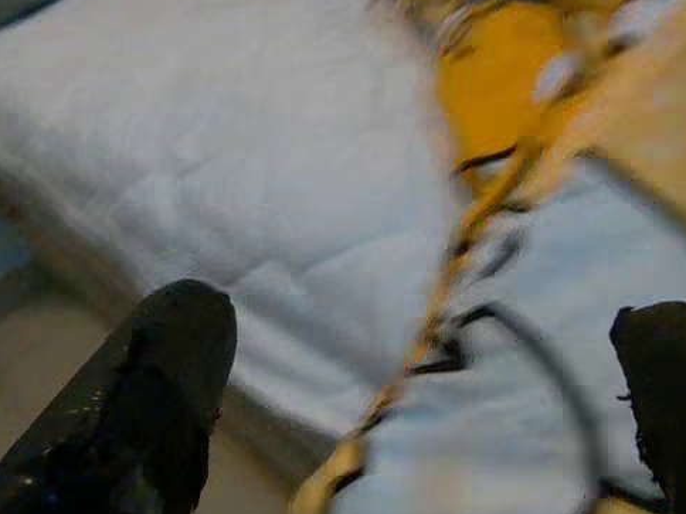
How far from the camera would you say the surface at (503, 208) is? Answer: Roughly 25.1 centimeters.
Can you measure the surface at (503, 208) to the surface at (661, 283)? Answer: I'd say 7.4 centimeters.
how far is the surface at (496, 157) from the surface at (553, 33) in real life Answer: It comes to 10.6 centimeters.
Which lies at the greater depth: the surface at (496, 157) or the surface at (156, 312)? Answer: The surface at (496, 157) is deeper.
